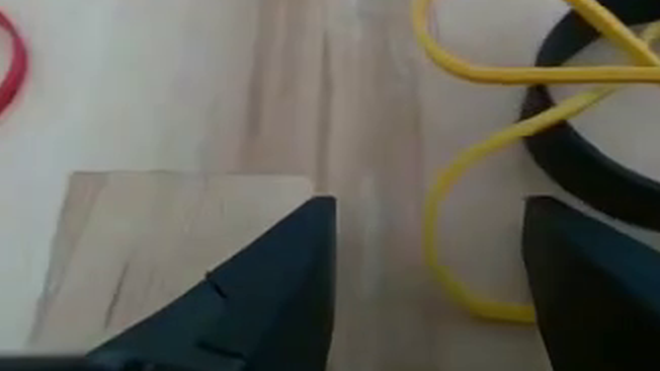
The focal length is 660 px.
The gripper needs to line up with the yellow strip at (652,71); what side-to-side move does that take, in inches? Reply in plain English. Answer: To line the gripper up with the yellow strip at (652,71), it needs to move 1.4 in to the right.
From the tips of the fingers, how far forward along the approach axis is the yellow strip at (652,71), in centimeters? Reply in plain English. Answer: The forward offset of the yellow strip at (652,71) from the gripper's fingertips along the approach axis is 0.7 cm.
